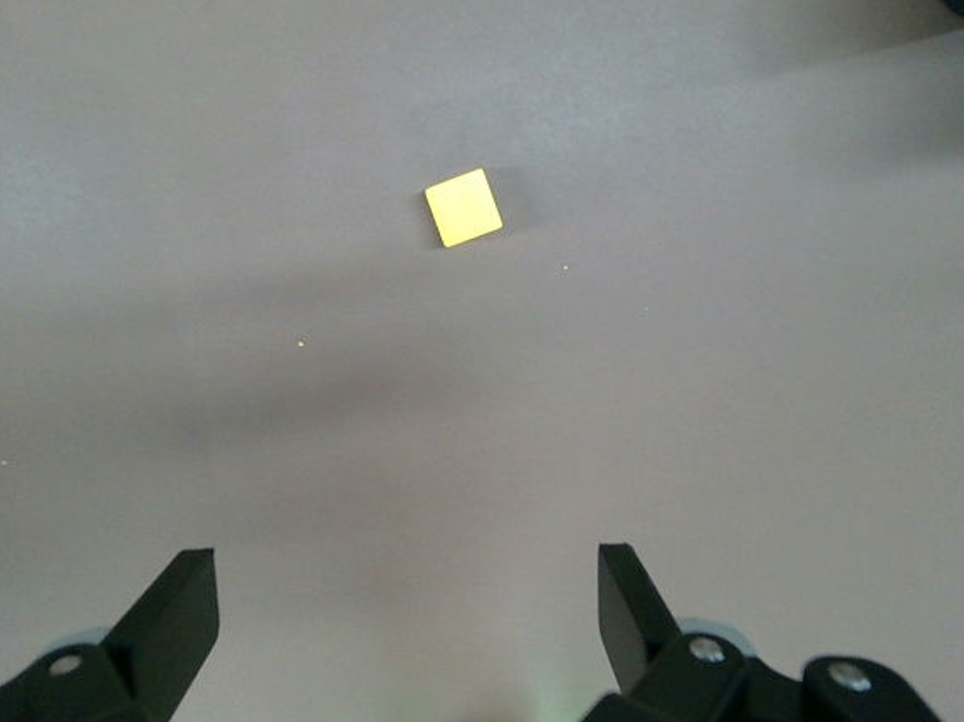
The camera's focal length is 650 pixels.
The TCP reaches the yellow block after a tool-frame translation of 2.5 centimeters right, 11.3 centimeters up and 36.6 centimeters forward.
